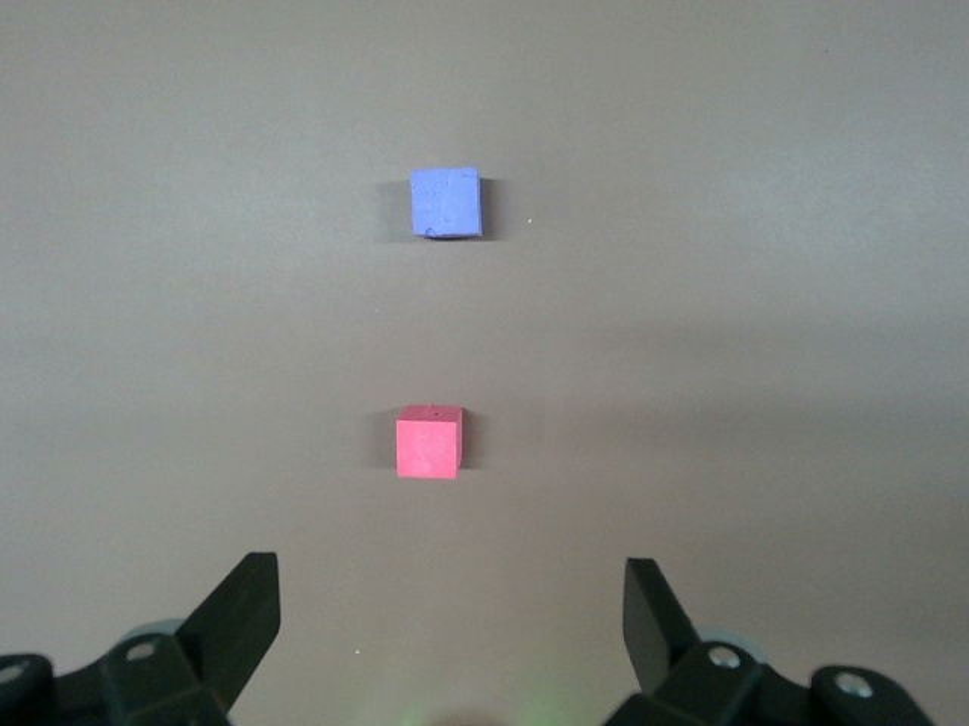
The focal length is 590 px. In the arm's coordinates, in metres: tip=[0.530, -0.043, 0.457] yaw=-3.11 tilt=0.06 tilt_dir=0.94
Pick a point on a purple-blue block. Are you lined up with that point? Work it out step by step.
Purple-blue block: at (445, 195)
Spot straight below the gripper: (497, 367)
Offset right in the image ~ -0.042 m
Offset up in the image ~ 0.168 m
Image right, in the arm's axes = (cos(yaw), sin(yaw)) = (cos(-3.11), sin(-3.11)) = (-1.000, -0.032)
Image up, in the arm's axes = (-sin(yaw), cos(yaw)) = (0.032, -1.000)
Move = offset right * image right + offset up * image up = -0.042 * (-1.000, -0.032) + 0.168 * (0.032, -1.000) = (0.047, -0.167) m
Target = tip + move = (0.530, -0.043) + (0.047, -0.167) = (0.577, -0.210) m
Distance to move = sqrt(0.047**2 + (-0.167)**2) = 0.173 m
Lined up (within 0.02 m)? 0.173 >= 0.02, so no
